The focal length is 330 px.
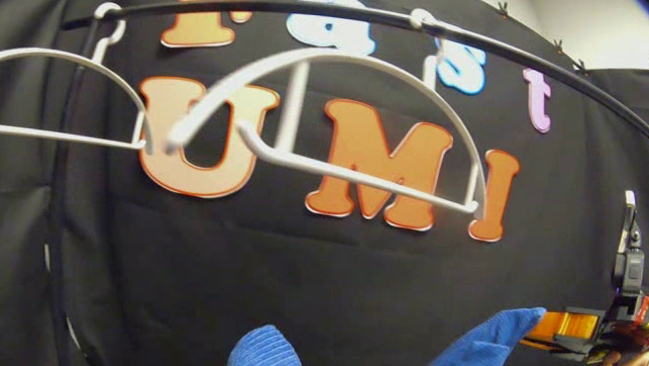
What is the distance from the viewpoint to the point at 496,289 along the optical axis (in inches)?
33.33

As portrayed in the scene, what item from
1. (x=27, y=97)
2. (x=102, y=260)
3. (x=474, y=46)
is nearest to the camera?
(x=474, y=46)

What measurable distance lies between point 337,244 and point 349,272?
9.3cm

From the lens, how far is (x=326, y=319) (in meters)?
0.808

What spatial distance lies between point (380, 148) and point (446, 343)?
691 mm

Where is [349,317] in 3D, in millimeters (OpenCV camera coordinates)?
(88, 409, 815)

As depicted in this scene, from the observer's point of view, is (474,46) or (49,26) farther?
(49,26)

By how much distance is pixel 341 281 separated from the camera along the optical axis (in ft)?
2.651

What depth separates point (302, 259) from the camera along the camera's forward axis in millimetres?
793

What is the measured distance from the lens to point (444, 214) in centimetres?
81.8

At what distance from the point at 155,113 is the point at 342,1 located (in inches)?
24.64

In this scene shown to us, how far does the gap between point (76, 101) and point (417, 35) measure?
0.863 meters

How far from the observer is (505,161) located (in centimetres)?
81.6

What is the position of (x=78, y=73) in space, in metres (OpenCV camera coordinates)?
(-0.246, -0.145, 0.251)

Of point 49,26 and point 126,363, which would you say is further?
point 126,363

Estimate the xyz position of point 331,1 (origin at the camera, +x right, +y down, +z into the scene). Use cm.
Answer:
(6.1, -57.9, 78.4)

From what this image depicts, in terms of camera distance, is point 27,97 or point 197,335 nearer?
point 27,97

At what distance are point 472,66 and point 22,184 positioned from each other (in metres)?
1.212

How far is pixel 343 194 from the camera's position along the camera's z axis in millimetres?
796

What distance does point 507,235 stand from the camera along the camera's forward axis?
83.4cm

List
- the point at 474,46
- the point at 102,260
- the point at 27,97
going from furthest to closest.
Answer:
the point at 102,260 → the point at 27,97 → the point at 474,46

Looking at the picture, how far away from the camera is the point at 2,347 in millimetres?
360

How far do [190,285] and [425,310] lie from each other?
664 mm
